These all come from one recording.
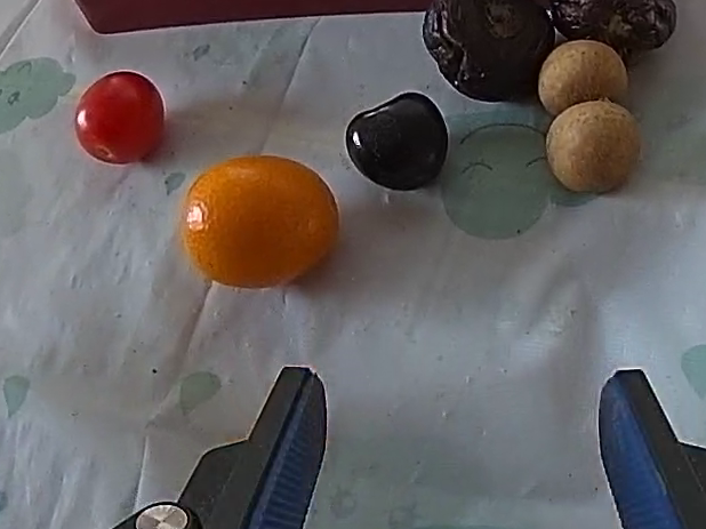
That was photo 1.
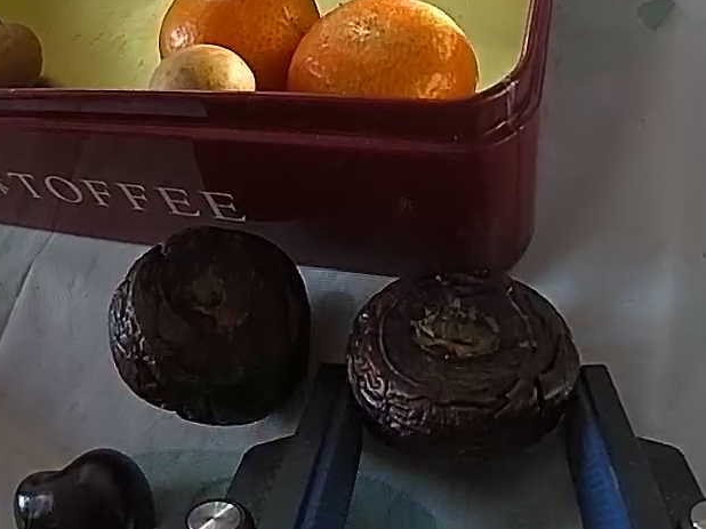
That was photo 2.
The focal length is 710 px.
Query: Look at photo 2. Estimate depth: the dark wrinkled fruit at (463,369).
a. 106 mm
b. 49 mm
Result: a
